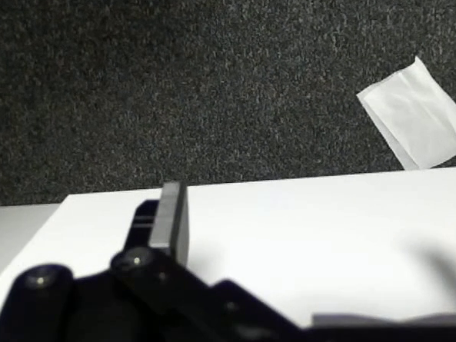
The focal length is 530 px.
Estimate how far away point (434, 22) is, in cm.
95.2
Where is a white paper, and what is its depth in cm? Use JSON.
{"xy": [420, 117], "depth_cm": 97.5}
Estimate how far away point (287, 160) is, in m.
1.026
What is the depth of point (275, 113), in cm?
100.2
